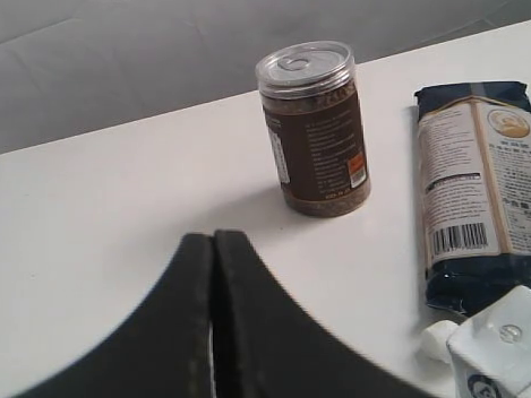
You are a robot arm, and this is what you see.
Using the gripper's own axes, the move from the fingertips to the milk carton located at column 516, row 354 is 11.2 cm to the right, 7.3 cm down and 6.7 cm forward.
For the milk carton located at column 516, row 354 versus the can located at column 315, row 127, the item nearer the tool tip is the milk carton.
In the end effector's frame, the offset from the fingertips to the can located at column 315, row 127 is 7.1 cm to the right, 4.9 cm down and 25.9 cm forward.
